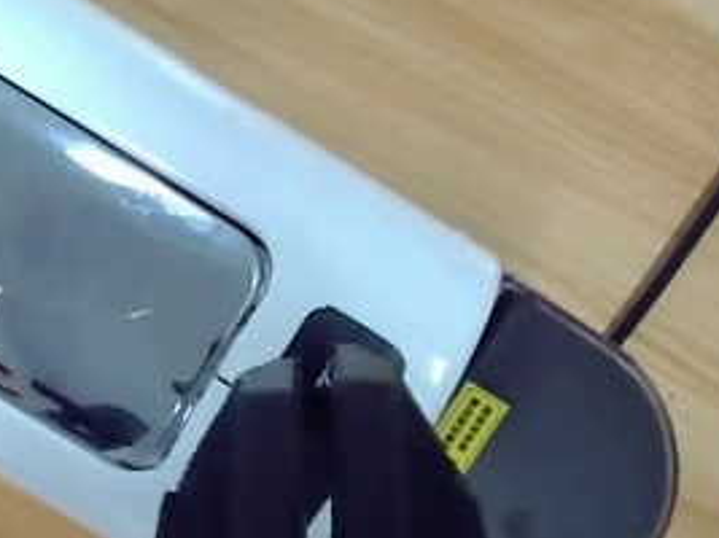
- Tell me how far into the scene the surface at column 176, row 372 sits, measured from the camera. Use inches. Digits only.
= 5.6
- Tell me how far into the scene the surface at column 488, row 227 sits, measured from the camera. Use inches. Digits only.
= 14.5
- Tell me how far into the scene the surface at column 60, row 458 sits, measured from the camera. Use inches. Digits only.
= 5.7
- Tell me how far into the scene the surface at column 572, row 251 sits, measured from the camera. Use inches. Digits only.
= 14.5
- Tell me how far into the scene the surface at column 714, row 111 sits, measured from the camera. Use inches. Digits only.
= 14.7
